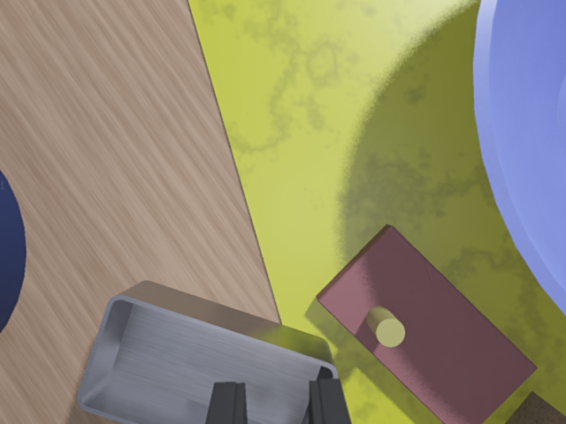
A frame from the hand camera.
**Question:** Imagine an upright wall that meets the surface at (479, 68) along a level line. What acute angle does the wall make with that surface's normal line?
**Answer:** Approximately 0°

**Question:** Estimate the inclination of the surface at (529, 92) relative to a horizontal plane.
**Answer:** Approximately 45°

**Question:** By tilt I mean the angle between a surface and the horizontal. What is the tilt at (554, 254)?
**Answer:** Approximately 53°

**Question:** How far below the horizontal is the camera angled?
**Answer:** Approximately 89°

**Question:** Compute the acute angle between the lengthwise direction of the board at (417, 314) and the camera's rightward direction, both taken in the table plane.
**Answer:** Approximately 44°

